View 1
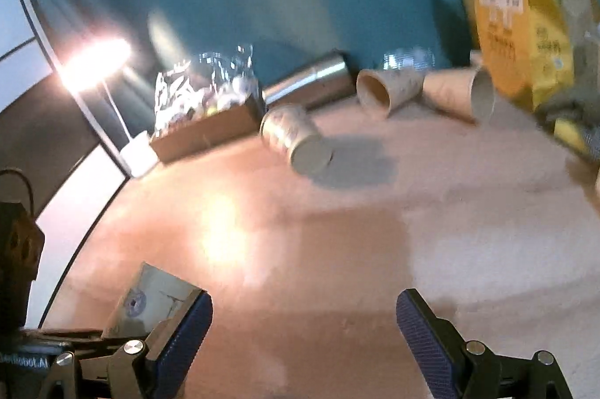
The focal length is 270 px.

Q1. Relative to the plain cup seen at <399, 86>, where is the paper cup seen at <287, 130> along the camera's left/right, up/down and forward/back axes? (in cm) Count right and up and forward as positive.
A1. -14.9, -7.7, -2.0

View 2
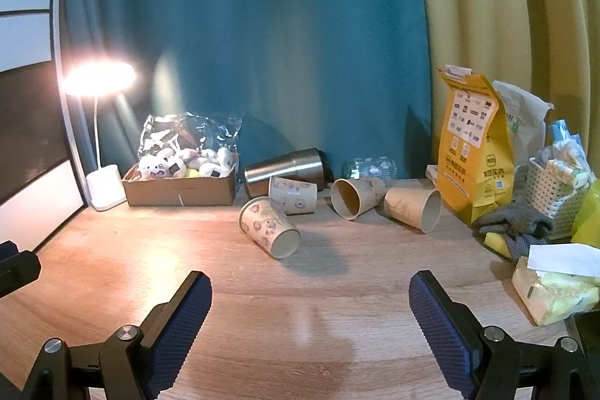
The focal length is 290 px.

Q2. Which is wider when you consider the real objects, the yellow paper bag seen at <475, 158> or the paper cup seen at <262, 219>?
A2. yellow paper bag

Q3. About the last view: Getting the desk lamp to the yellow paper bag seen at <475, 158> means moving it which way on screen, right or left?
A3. right

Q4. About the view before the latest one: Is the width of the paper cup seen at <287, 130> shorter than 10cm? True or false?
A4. True

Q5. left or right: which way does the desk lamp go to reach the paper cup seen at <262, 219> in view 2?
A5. right

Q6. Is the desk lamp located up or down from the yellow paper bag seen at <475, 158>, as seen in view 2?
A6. up

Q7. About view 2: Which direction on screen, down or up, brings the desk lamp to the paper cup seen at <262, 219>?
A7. down

